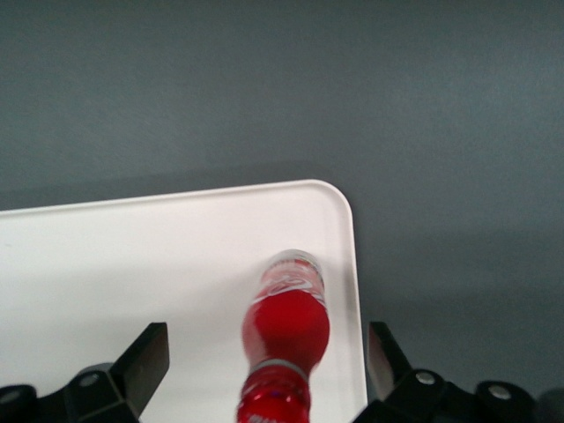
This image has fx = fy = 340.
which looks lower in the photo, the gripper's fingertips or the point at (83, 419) In the photo, the point at (83, 419) appears lower than the gripper's fingertips.
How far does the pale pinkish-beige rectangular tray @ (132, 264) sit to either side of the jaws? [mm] 137 millimetres left, approximately.
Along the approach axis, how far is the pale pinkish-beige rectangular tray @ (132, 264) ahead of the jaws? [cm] Close to 16.5 centimetres.
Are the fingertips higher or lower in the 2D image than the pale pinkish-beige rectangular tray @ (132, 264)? The fingertips are lower in the 2D image.
